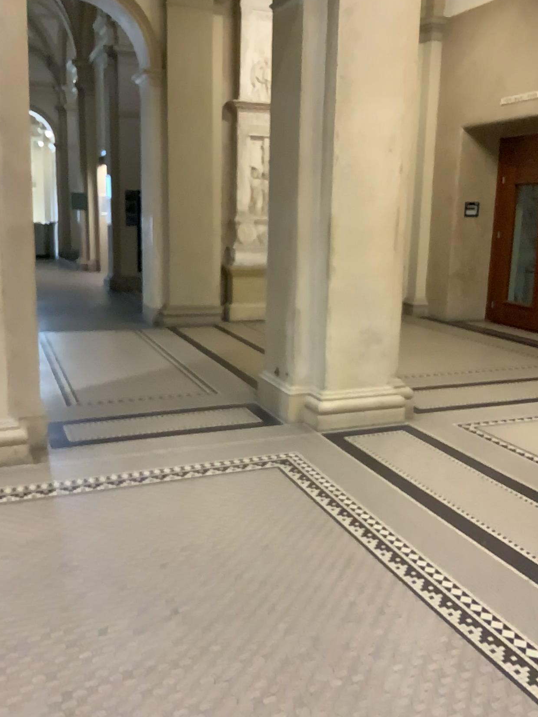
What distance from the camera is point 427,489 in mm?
3916

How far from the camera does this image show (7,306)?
13.5ft

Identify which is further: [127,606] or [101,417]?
[101,417]

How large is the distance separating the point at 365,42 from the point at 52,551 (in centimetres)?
373

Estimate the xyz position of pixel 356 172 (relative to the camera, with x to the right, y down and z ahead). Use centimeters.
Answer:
(61, -130, 485)

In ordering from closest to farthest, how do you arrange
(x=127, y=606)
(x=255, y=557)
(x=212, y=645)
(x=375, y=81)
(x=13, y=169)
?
(x=212, y=645)
(x=127, y=606)
(x=255, y=557)
(x=13, y=169)
(x=375, y=81)

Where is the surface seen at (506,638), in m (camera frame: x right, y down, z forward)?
(0.86, 1.02, 2.58)

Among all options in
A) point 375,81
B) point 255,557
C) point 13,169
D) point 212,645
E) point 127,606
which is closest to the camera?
point 212,645

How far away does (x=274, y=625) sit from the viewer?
2.63 metres

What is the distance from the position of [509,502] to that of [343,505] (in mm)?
894

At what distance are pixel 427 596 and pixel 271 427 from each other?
7.36ft

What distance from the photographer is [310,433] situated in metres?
4.83

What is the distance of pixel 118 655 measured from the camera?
2.46 metres

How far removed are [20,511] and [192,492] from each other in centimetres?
89

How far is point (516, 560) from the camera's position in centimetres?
313

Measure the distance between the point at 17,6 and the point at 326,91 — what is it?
1956 millimetres

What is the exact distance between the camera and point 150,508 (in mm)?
3632

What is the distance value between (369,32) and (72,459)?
11.2 feet

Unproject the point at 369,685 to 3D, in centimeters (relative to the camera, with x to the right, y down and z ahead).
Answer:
(33, 106, 233)

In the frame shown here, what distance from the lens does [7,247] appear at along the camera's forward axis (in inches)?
159

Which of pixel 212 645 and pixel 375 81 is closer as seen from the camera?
pixel 212 645

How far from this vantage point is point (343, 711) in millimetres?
2211

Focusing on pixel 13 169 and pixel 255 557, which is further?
pixel 13 169
